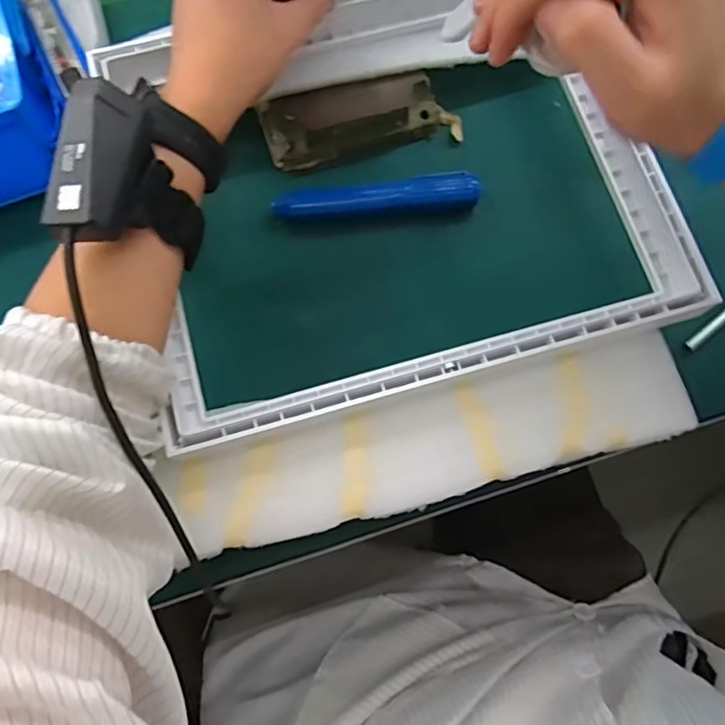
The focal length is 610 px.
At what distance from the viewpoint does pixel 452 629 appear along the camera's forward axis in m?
0.514

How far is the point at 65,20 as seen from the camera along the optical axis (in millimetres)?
432

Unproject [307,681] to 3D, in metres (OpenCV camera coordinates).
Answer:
(-0.046, 0.270, 0.517)

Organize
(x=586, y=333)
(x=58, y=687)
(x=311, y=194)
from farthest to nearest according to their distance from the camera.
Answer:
(x=311, y=194) → (x=586, y=333) → (x=58, y=687)

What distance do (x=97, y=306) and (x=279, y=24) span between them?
203 mm

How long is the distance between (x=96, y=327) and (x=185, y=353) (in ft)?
0.262

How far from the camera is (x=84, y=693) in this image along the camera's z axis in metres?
0.209

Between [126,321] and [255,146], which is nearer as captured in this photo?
[126,321]

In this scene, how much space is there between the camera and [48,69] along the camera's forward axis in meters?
0.417

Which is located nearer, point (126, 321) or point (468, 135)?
point (126, 321)

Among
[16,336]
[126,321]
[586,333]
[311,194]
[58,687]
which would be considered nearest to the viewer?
[58,687]

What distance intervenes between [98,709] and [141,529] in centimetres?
9.8

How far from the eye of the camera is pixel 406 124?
444 mm

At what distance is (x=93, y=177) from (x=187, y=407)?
14.0 centimetres

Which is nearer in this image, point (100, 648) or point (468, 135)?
point (100, 648)

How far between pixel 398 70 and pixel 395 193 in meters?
0.083

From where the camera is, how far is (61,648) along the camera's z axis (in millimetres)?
230

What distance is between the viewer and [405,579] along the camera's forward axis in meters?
0.585

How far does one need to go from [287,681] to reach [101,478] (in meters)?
0.348

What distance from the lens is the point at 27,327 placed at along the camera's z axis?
27.4 cm

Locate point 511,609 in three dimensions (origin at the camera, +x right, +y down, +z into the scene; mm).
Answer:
(131, 218, 537)

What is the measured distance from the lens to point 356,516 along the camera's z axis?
0.353 meters

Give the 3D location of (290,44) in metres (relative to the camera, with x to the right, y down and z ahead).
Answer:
(-0.043, -0.192, 0.370)
